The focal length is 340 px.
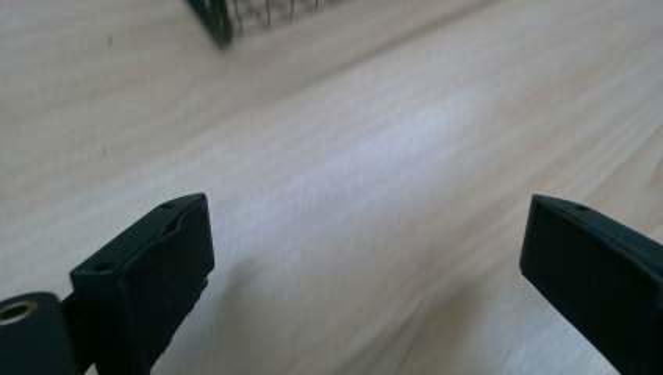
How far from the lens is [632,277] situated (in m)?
0.062

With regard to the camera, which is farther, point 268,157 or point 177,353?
point 268,157

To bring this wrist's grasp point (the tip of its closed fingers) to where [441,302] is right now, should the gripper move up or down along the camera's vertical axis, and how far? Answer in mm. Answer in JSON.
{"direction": "down", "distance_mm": 29}

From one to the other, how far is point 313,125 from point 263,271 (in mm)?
61

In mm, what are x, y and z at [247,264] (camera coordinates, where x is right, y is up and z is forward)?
(-28, -25, 111)

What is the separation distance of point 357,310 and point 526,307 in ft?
0.181

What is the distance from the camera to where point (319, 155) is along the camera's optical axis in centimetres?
13.1

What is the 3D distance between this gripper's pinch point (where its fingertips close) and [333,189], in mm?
16

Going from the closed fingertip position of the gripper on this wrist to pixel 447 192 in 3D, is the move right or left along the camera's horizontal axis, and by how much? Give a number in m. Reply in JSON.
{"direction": "right", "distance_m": 0.034}

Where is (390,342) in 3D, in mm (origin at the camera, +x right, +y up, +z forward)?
(18, -47, 103)

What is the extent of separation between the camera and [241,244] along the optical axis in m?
0.114

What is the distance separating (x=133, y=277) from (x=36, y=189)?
0.092m

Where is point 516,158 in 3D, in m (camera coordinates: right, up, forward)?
(0.074, 0.012, 0.135)

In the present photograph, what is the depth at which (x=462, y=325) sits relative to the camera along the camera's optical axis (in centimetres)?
10.6

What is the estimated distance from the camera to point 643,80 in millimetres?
157

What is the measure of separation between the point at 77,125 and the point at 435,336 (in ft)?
0.499

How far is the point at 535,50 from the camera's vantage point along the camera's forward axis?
16.3cm

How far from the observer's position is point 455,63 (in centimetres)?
15.7

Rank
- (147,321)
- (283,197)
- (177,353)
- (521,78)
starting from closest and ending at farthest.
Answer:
(147,321), (177,353), (283,197), (521,78)

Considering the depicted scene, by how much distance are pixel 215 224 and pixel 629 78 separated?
0.194 metres

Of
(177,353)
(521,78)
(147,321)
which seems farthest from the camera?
(521,78)

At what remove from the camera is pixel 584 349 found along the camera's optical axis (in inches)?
4.11

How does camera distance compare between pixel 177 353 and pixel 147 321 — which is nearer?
pixel 147 321

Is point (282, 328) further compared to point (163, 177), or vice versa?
point (163, 177)

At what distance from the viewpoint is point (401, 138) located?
0.448ft

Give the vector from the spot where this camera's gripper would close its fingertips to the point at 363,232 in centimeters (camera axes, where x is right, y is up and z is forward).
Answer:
(0.1, -0.8, 0.5)

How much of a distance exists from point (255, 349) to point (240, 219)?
42mm
